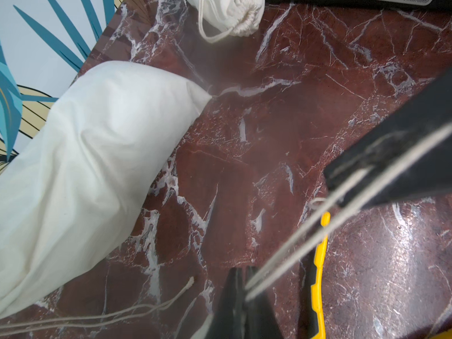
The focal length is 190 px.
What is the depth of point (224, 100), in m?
0.283
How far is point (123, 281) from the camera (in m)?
0.236
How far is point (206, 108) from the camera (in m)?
0.285
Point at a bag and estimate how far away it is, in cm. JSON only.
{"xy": [57, 211], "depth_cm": 16.2}
